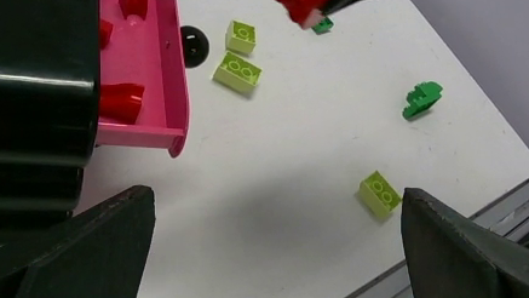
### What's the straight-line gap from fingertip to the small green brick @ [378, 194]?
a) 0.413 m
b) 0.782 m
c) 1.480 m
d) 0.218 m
a) 0.413 m

